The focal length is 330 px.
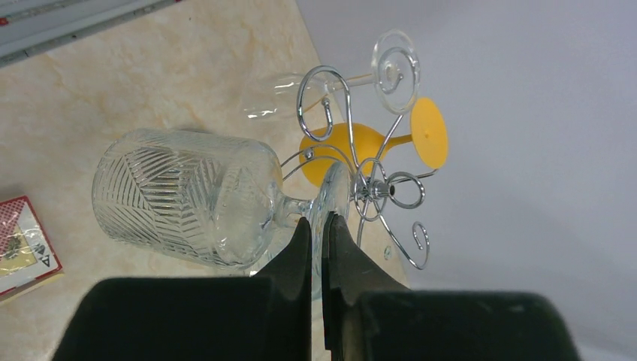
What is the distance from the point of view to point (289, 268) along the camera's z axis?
8.7cm

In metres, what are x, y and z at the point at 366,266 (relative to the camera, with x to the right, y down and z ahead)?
(0.012, 0.023, 0.088)

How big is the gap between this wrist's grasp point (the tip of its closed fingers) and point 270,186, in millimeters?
33

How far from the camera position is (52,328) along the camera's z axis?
1.230ft

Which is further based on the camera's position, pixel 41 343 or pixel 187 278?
pixel 41 343

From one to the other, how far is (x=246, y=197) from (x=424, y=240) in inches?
32.85

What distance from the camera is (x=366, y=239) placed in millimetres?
872

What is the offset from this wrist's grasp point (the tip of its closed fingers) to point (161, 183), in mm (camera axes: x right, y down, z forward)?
(-75, -18, 1)

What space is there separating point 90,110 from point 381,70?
14.15 inches

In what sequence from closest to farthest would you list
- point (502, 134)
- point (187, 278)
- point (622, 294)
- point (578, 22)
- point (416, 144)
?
point (187, 278) → point (416, 144) → point (578, 22) → point (502, 134) → point (622, 294)

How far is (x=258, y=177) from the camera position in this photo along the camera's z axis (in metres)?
0.156

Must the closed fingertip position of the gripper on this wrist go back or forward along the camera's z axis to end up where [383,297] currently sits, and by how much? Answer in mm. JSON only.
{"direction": "back", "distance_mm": 114}

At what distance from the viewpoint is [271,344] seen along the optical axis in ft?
0.101

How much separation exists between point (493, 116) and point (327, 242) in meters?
0.582

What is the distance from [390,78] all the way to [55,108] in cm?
37.9

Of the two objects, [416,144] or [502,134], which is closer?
[416,144]

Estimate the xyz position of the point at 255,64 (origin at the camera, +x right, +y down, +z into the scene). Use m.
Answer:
(-0.122, -0.208, 0.581)

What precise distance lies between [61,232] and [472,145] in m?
0.675

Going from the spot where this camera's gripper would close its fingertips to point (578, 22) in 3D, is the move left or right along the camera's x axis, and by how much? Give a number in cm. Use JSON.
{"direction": "right", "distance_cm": 34.7}

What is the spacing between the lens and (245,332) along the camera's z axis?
1.21 inches

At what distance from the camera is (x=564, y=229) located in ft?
2.142

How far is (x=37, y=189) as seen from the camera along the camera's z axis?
361 mm

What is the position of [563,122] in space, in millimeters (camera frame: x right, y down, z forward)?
(394, -96, 529)

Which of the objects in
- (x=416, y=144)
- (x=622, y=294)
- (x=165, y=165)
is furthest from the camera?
(x=622, y=294)

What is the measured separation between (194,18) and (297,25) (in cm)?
22.8

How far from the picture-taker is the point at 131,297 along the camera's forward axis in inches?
1.29

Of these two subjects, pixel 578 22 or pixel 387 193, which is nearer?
pixel 387 193
